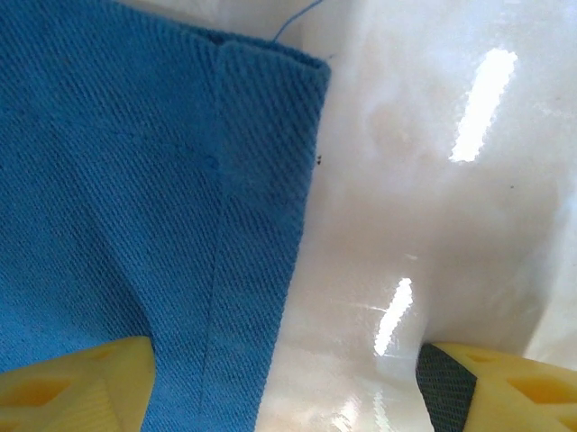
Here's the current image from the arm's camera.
Input: The distance from the gripper fingertips to the blue fabric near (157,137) is what?
Output: About 6.3 cm
